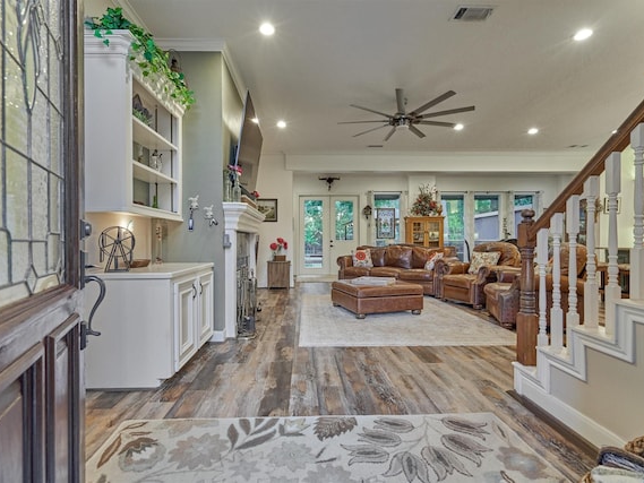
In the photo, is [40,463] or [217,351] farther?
[217,351]

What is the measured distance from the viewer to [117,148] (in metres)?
2.21

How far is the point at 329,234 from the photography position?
9130 millimetres

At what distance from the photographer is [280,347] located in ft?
10.3

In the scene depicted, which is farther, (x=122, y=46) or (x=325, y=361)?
(x=325, y=361)

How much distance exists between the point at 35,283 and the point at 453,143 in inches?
286

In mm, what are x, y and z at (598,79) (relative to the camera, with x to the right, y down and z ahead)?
(3280, -1925, 4255)

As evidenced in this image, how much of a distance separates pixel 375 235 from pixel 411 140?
2.90 meters

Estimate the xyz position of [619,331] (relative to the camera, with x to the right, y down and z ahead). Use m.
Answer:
(1.28, 0.39, 1.54)

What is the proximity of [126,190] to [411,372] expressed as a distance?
235cm

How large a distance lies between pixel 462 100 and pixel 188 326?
4.50 metres

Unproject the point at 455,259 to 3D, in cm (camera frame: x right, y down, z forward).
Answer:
(232, 32, 615)

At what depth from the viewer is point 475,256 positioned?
5.96 meters

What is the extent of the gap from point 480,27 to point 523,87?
1678 mm

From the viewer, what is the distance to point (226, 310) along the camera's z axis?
3.35m

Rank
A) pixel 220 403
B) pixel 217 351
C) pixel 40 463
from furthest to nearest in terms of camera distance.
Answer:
pixel 217 351, pixel 220 403, pixel 40 463

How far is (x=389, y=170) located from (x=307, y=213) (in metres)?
2.50

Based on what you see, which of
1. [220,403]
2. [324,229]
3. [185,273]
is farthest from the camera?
[324,229]

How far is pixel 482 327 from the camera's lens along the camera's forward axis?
3.92 metres

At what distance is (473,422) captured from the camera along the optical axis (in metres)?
1.87

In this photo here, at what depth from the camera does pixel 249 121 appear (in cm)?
369

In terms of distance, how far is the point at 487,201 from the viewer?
9.18 metres

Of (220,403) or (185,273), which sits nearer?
(220,403)
